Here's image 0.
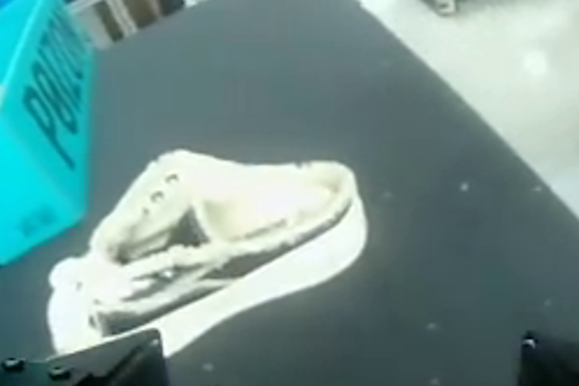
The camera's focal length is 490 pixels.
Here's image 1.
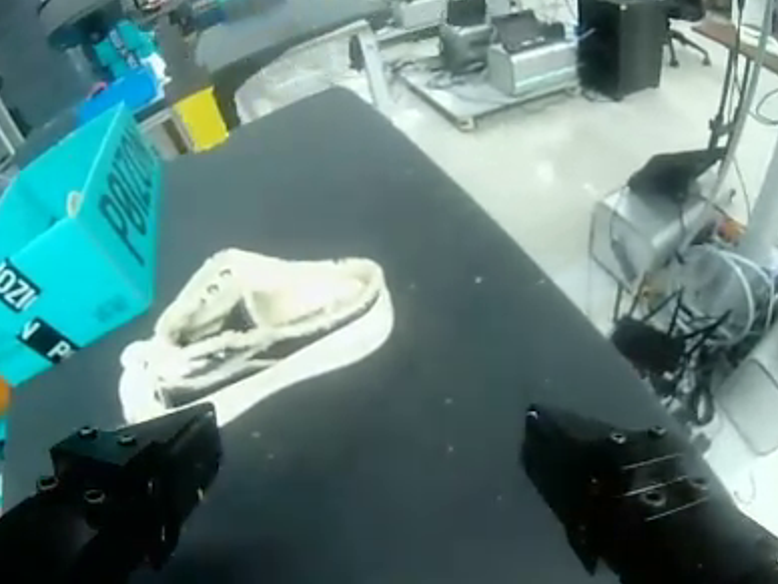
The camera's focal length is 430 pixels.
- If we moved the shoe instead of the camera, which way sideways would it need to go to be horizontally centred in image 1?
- right
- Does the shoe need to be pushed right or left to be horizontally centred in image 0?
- right
